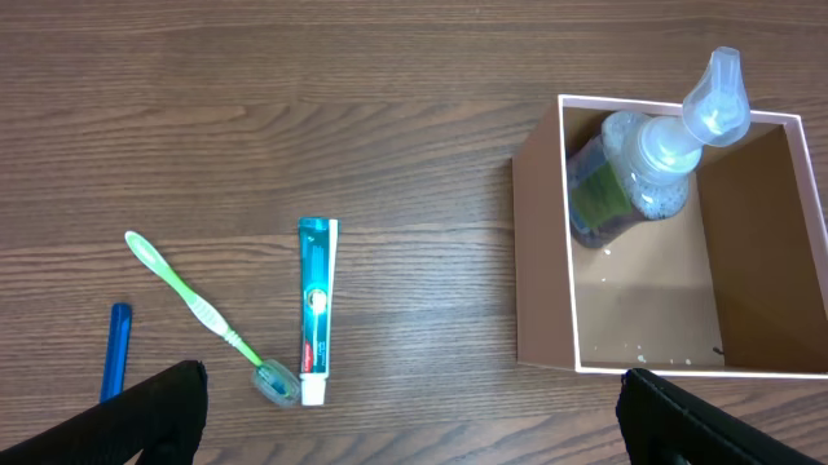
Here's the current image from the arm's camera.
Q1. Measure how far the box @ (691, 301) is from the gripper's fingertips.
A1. 0.371 meters

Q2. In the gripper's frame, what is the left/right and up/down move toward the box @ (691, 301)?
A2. 0.246 meters to the right and 0.145 meters down

